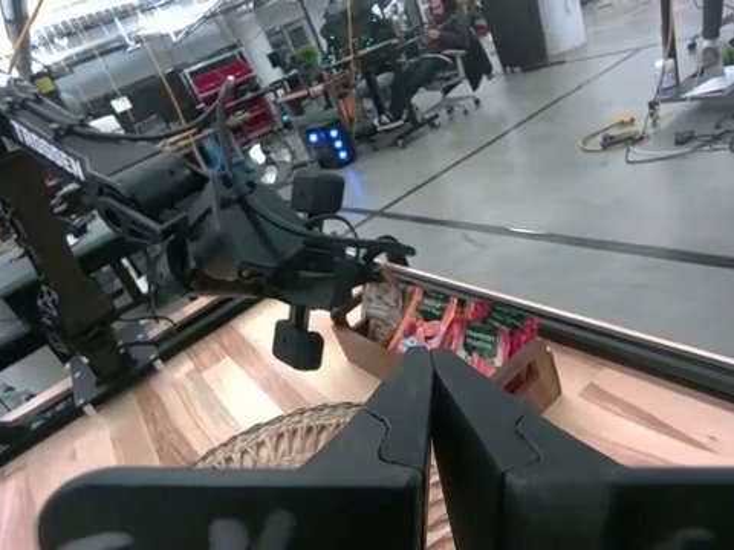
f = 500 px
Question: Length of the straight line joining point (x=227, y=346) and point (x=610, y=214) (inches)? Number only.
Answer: 84.6

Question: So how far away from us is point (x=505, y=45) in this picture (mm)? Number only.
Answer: 5167

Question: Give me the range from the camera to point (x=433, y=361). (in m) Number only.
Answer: 0.097

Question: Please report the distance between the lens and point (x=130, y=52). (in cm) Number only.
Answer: 438.9

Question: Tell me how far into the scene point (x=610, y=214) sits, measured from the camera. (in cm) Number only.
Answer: 233.8

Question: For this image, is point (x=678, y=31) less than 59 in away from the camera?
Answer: nope

